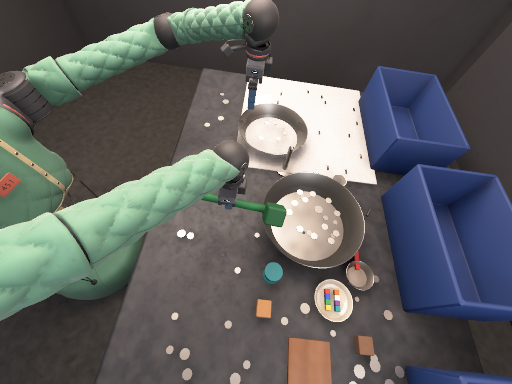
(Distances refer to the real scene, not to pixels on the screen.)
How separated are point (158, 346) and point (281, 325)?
1.226ft

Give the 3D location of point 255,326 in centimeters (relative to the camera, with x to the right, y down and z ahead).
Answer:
(-0.2, 42.3, 76.0)

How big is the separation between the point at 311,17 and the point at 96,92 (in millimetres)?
2029

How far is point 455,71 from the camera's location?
2278 millimetres

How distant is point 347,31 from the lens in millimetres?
2106

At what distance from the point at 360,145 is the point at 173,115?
167.1 centimetres

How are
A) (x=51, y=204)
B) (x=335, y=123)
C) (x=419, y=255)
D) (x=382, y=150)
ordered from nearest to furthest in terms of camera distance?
(x=419, y=255)
(x=51, y=204)
(x=382, y=150)
(x=335, y=123)

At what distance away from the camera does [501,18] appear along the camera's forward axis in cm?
189.5

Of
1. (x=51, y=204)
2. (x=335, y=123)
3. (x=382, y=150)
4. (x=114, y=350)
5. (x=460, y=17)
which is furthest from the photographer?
(x=460, y=17)

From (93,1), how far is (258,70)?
2423 mm

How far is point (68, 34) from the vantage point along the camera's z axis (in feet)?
7.216

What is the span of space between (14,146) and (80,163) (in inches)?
50.43

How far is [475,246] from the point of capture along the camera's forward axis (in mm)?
895

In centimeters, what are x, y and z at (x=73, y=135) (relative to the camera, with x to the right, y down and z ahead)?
(-148.3, -45.9, 196.1)

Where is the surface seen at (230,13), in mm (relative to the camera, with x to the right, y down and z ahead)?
(-65, -453, 613)

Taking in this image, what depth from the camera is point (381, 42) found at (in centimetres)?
215.6

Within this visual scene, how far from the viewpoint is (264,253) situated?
0.879 m

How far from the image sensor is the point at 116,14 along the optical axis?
2.164m

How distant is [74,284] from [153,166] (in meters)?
0.948

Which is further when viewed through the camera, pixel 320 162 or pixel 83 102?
pixel 83 102

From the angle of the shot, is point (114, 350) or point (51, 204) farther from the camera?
point (51, 204)

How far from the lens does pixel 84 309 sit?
1.367 m
